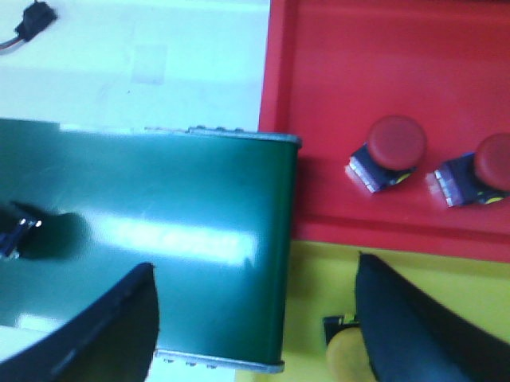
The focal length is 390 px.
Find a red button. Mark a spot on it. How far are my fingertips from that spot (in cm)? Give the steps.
Where the fingertips would meet: pixel (262, 289), depth ≈ 11.7 cm
Red button: pixel (397, 139), depth ≈ 25.9 cm
Forward = object depth - fingertip depth = 25.9 - 11.7 = 14.2 cm
Right of the fingertips ≈ 9.2 cm
Down from the fingertips ≈ -6.0 cm
Total distance = sqrt(forward^2 + right^2 + down^2) = sqrt(14.2^2 + 9.2^2 + (-6.0)^2) = 18.0 cm
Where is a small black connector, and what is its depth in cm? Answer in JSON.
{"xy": [37, 16], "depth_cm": 37.6}
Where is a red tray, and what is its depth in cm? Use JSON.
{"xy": [353, 63], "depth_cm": 35.4}
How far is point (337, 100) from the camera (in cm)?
34.8
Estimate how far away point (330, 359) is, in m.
0.239
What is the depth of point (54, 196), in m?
0.276
